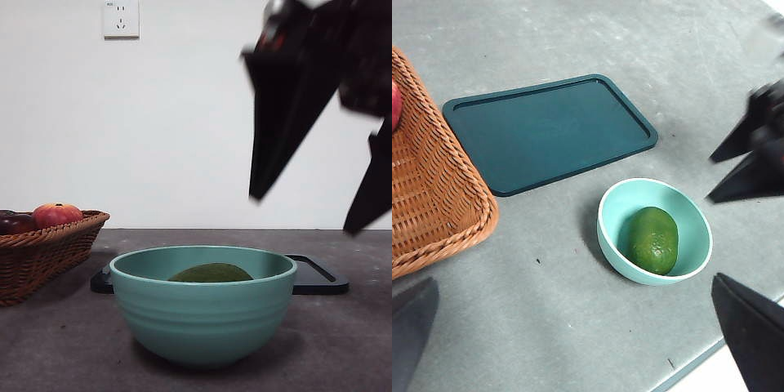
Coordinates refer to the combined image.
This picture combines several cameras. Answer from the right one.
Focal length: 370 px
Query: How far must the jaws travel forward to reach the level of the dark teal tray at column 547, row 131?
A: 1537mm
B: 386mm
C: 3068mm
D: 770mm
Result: B
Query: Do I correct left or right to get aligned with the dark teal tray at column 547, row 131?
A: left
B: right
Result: A
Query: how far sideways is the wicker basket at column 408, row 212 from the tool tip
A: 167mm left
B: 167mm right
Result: A
